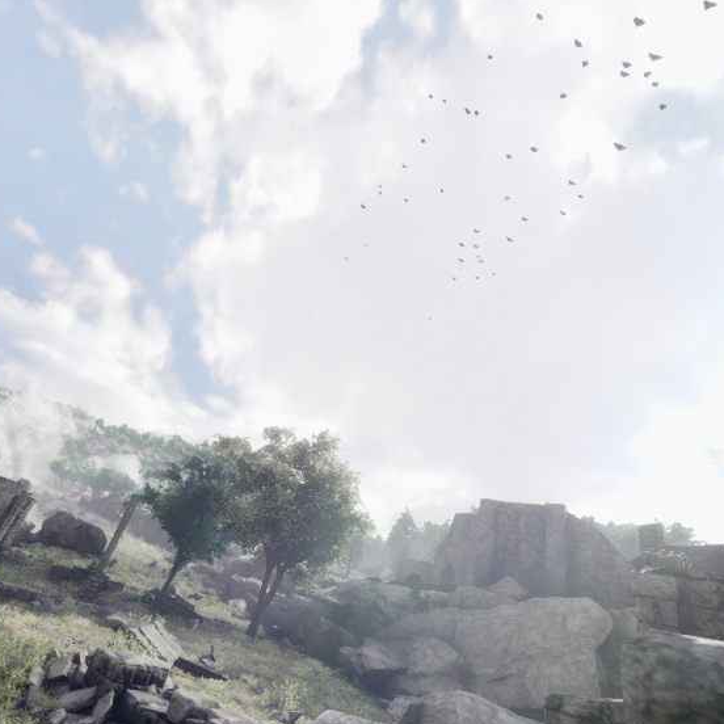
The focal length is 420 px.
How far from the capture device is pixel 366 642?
87.6 feet

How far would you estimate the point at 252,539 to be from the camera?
26.6 m

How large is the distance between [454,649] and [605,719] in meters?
23.8

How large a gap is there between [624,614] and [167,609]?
24.0m

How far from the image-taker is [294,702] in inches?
518

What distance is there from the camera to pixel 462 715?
15.9 m

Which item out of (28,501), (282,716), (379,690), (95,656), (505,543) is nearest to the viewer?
(95,656)

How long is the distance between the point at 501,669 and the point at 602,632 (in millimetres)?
5358

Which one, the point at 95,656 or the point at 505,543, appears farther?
the point at 505,543

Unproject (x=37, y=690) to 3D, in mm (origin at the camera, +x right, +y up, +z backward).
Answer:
(-6807, -6945, -8174)

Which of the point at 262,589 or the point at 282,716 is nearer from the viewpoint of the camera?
the point at 282,716

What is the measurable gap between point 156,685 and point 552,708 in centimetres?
903

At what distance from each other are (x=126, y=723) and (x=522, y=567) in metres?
27.5

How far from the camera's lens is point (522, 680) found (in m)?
20.7

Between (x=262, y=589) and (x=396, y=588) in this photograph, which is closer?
(x=262, y=589)

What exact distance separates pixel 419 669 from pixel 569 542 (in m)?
13.3

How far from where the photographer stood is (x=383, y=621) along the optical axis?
29334mm

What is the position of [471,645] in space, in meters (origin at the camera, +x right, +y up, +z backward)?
(6.13, -16.33, -23.65)

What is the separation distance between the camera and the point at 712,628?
298 inches

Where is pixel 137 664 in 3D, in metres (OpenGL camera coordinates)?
(-5.10, -6.90, -8.96)

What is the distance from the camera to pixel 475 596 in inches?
1082

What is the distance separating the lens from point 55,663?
9.33 meters

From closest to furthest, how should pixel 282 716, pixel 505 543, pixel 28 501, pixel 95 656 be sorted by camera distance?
pixel 95 656 < pixel 282 716 < pixel 28 501 < pixel 505 543
